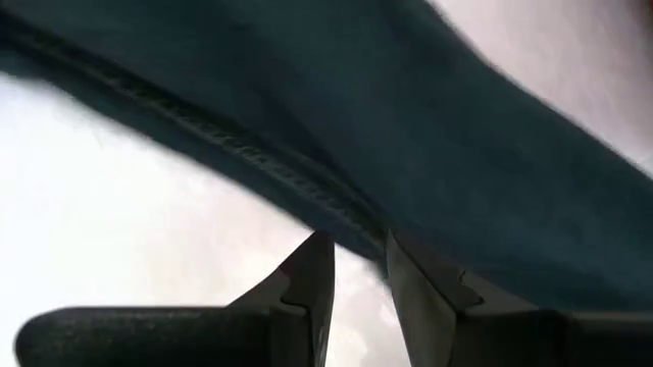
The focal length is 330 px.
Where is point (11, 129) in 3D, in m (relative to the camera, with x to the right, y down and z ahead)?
(-0.221, -0.039, 0.229)

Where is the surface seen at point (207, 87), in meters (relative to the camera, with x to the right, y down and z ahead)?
(-0.089, -0.073, 0.245)

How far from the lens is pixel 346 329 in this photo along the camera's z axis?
0.282 m

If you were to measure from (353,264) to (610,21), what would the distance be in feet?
1.185

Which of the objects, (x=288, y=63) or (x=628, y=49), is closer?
(x=288, y=63)

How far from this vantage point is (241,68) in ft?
0.808

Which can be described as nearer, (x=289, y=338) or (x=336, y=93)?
(x=289, y=338)

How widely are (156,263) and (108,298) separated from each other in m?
0.040

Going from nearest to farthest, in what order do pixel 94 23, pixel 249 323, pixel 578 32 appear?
pixel 249 323 < pixel 94 23 < pixel 578 32

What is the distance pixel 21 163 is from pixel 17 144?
1.4cm

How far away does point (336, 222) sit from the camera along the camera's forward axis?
0.260 m

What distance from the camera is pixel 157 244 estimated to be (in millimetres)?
243

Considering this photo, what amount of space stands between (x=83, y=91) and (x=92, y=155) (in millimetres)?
46

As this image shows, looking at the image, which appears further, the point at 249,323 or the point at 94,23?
the point at 94,23

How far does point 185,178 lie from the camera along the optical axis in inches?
9.71

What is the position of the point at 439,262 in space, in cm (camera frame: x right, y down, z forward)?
(2.6, 1.8, 7.6)

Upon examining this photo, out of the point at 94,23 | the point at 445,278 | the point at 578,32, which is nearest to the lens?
the point at 445,278

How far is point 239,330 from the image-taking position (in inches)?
1.35

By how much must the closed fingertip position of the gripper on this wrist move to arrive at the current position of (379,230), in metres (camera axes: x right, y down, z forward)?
(0.031, 0.018, 0.154)

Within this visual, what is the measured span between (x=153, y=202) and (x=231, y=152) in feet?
0.222

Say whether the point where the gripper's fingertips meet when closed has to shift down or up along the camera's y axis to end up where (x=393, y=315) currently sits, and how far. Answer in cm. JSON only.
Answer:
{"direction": "down", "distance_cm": 9.5}

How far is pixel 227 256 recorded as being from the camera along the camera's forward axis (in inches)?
9.95

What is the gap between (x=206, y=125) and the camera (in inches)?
9.74

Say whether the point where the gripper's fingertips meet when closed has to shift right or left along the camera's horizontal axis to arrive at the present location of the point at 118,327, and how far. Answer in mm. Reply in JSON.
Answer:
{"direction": "left", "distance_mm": 32}

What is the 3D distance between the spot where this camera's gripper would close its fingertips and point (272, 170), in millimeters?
154

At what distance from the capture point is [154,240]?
0.794ft
